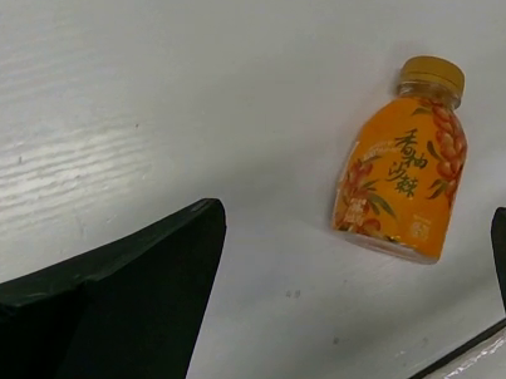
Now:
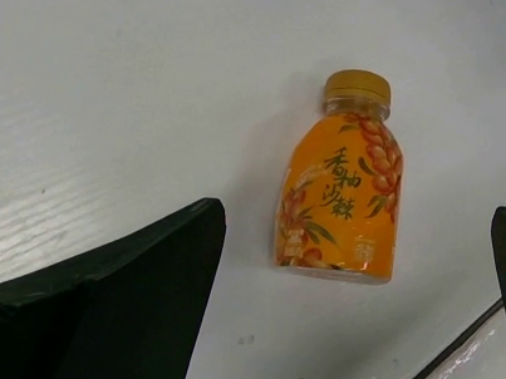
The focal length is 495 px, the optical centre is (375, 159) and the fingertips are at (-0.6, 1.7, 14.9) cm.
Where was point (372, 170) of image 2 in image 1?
[438, 155]
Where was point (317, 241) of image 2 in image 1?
[377, 213]
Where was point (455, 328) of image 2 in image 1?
[486, 319]
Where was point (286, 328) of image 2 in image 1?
[332, 289]
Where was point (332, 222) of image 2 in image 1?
[394, 197]
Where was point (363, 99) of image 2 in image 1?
[438, 86]
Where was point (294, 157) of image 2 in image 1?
[363, 131]
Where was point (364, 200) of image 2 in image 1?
[427, 181]
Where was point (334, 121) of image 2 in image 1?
[408, 102]
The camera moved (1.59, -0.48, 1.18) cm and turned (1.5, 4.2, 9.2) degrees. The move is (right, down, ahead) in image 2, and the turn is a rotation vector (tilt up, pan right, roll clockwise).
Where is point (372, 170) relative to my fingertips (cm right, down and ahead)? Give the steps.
Match in image 1: (438, 155)
Lens distortion: small
Corrected for the turn = (438, 155) rotated by (-1.5, -4.2, -9.2) degrees = (401, 161)
Parallax in x = 401 − 372 = 29 px
Pixels from centre = 401 − 375 = 26 px
Depth = (focal length × move right − pixels from centre × move ahead) / parallax = (495 × 1.59 − 26 × 1.18) / 29 = (787.05 − 30.68) / 29 = 756.37 / 29 = 26.1 cm
Right of the camera = (x − centre x) × depth / focal length = (372 − 375) × 26.1 / 495 = -0.2 cm
Down from the camera = (y − centre y) × depth / focal length = (170 − 159) × 26.1 / 495 = 0.6 cm
From the fingertips = (right, down, depth) − fingertips = (-0.2, 0.6, 26.1) − (-0.6, 1.7, 14.9) = (0.4, -1.1, 11.2) cm
Would closing now pinch that exact spot? no
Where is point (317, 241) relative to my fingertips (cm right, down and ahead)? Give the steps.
Match in image 1: (377, 213)
Lens distortion: small
Corrected for the turn = (377, 213) rotated by (-1.5, -4.2, -9.2) degrees = (350, 228)
Parallax in x = 350 − 317 = 33 px
Pixels from centre = 350 − 375 = -25 px
Depth = (focal length × move right − pixels from centre × move ahead) / parallax = (495 × 1.59 − (-25) × 1.18) / 33 = (787.05 − (-29.5)) / 33 = 816.55 / 33 = 24.7 cm
Right of the camera = (x − centre x) × depth / focal length = (317 − 375) × 24.7 / 495 = -2.9 cm
Down from the camera = (y − centre y) × depth / focal length = (241 − 159) × 24.7 / 495 = 4.1 cm
From the fingertips = (right, down, depth) − fingertips = (-2.9, 4.1, 24.7) − (-0.6, 1.7, 14.9) = (-2.3, 2.4, 9.8) cm
Would closing now pinch that exact spot? no
